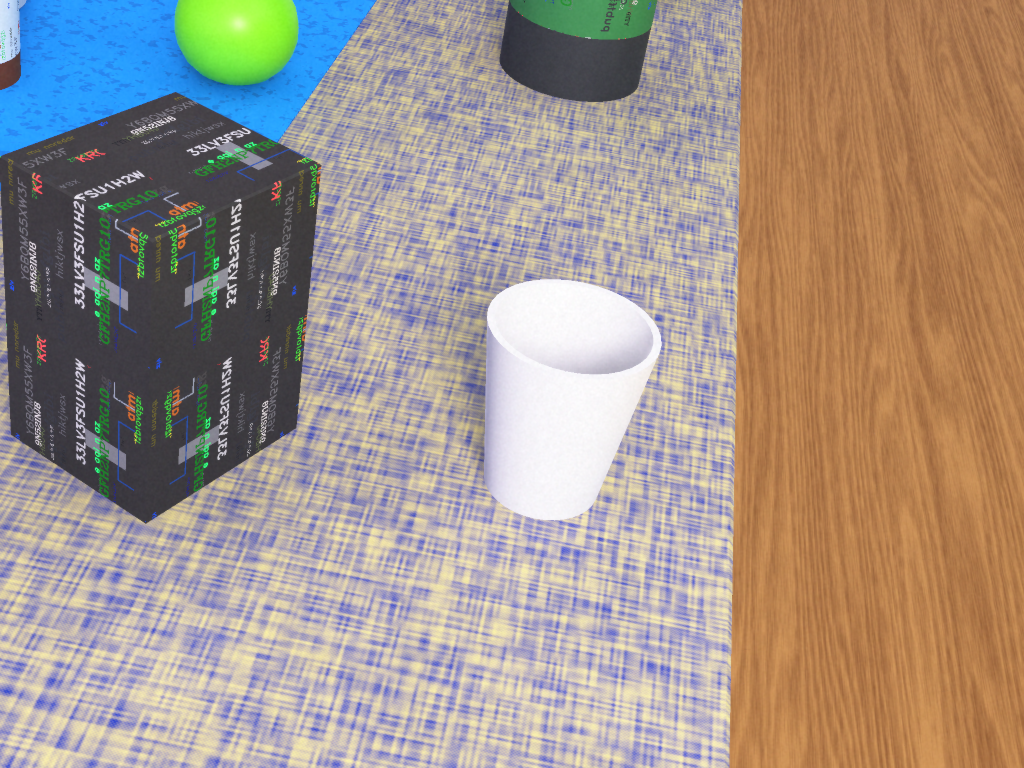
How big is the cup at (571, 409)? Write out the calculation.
Actual span ≈ 9.1 cm
Edge pixels: (570, 517), (574, 281)
Span in the image = √((574 − 570)² + (517 − 281)²) = 236 px
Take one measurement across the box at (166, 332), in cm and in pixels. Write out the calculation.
Actual span ≈ 15.0 cm
Edge pixels: (157, 98), (174, 505)
Span in the image = √((174 − 157)² + (505 − 98)²) = 407 px
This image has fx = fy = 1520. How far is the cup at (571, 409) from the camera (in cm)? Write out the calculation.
Distance = focal length × actual span ÷ span in the image = 1520 × 9.1 ÷ 236 = 58.6 cm
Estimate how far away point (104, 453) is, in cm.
54.6
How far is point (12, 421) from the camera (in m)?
0.573
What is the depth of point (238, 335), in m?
0.545
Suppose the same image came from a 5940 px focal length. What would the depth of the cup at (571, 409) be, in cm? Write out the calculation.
Distance = focal length × actual span ÷ span in the image = 5940 × 9.1 ÷ 236 = 229.0 cm
